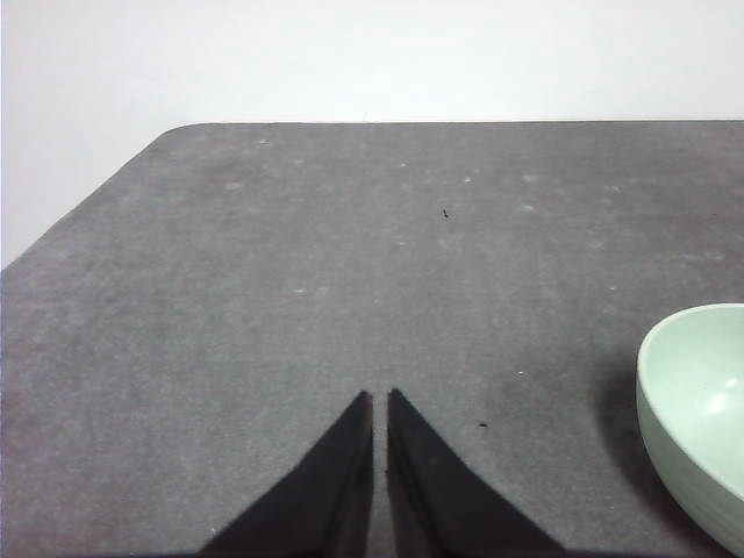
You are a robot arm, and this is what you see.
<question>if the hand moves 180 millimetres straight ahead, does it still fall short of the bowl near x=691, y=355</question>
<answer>no</answer>
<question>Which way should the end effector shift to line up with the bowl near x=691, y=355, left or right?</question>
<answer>Right!</answer>
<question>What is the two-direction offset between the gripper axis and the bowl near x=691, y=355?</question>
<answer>Right by 150 millimetres, down by 54 millimetres</answer>
